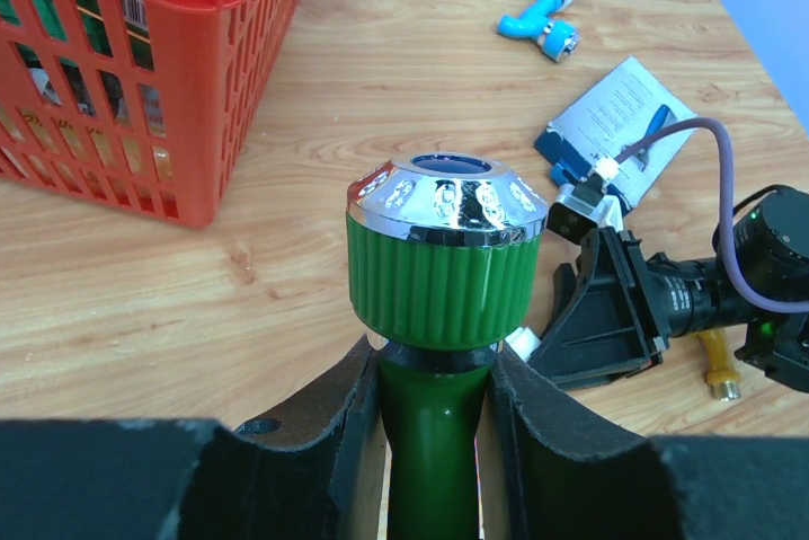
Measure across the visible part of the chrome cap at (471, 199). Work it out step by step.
Actual size ≈ 3.6 cm
Edge pixels: (347, 195), (544, 202)
Apparent size = √((544 - 347)² + (202 - 195)²) = 197 px
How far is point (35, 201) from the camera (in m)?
0.315
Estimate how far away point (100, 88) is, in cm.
20.4
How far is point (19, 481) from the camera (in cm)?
3.1
